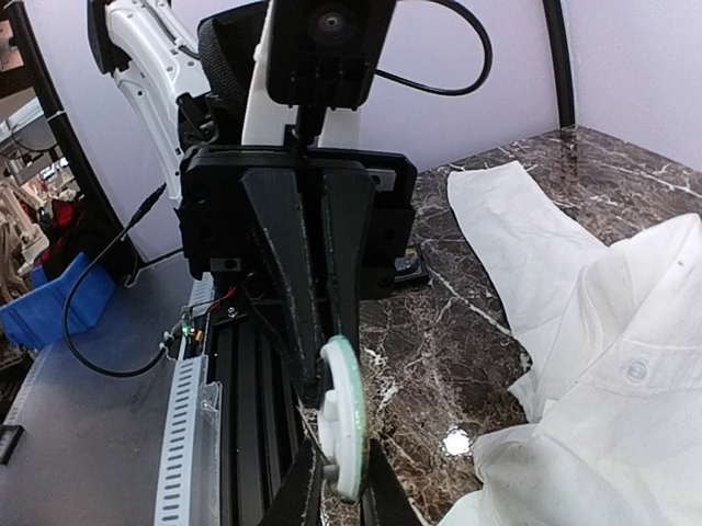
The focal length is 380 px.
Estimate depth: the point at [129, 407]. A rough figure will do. 38cm.
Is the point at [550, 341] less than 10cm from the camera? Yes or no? No.
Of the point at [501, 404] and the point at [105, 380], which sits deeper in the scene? The point at [105, 380].
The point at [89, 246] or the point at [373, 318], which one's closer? The point at [373, 318].
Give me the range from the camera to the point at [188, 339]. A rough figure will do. 46cm.
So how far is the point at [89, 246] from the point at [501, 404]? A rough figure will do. 71cm.
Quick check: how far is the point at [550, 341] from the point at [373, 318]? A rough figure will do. 19cm.
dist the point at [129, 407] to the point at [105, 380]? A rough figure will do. 9cm.
